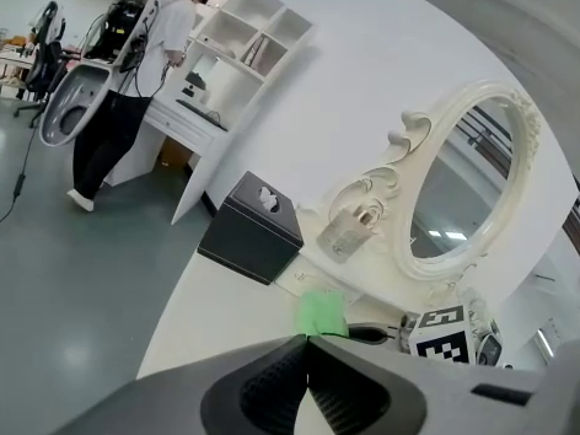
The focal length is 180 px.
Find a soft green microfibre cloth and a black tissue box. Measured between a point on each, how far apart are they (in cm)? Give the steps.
Soft green microfibre cloth: pixel (320, 311), depth ≈ 26.5 cm
Black tissue box: pixel (254, 241), depth ≈ 24.6 cm
Difference across the image ≈ 13.8 cm
Depth difference = 26.5 - 24.6 = 1.9 cm
Total distance = √(difference across the image² + depth difference²) = √(13.8² + 1.9²) = 13.9 cm
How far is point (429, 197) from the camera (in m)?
2.776
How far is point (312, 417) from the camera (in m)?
0.163
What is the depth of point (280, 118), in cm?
133.9
